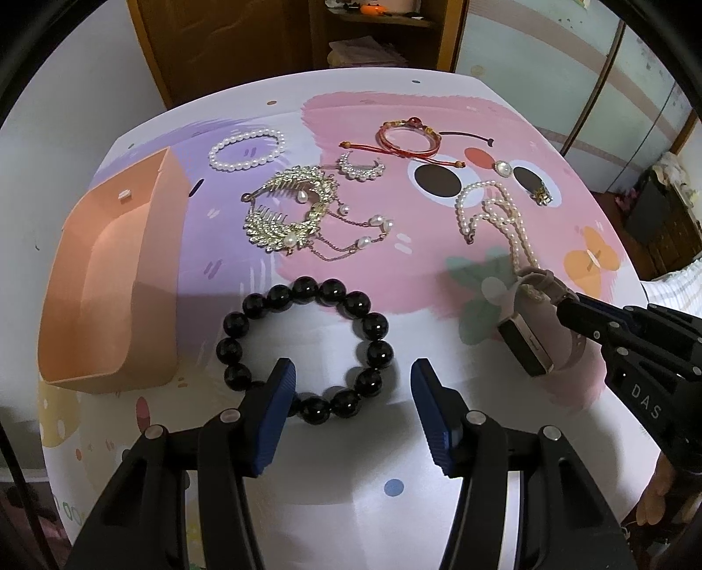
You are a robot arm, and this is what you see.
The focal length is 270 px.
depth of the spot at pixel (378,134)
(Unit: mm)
227
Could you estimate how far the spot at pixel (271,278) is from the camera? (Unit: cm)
17
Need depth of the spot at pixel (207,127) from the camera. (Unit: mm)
248
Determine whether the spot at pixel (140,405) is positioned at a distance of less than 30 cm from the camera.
yep
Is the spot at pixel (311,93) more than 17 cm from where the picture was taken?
yep
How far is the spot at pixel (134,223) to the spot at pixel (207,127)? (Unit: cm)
15
